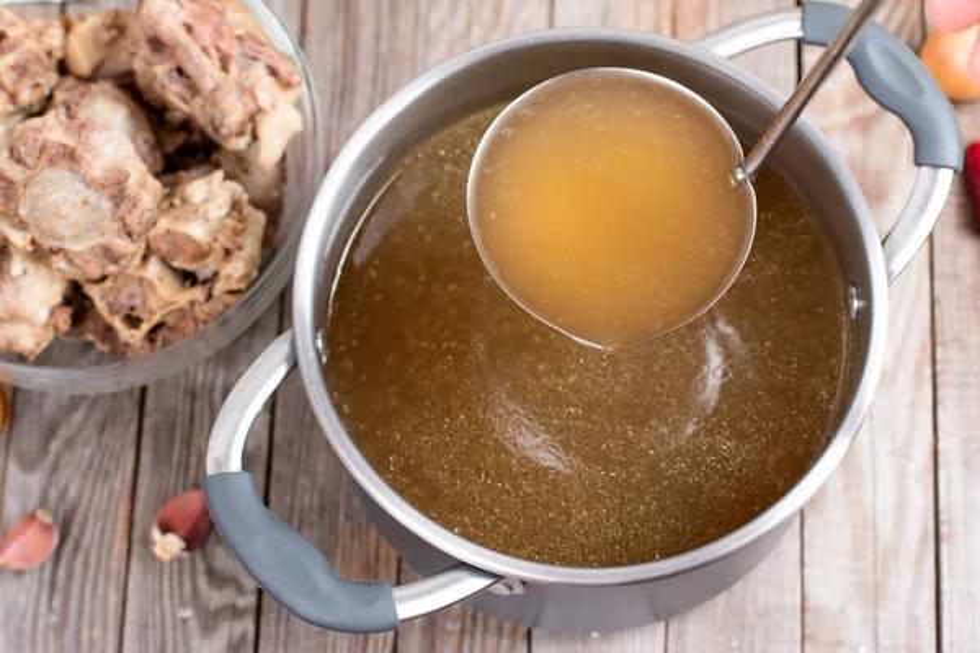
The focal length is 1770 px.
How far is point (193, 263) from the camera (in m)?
0.664
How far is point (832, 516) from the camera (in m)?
0.721
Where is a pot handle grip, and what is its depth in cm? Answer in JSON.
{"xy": [286, 544], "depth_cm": 58.5}
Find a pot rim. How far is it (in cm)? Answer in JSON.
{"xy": [508, 562], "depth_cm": 58.4}
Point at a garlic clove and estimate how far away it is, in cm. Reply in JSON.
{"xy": [180, 526], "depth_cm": 71.5}
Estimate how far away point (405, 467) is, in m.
0.624
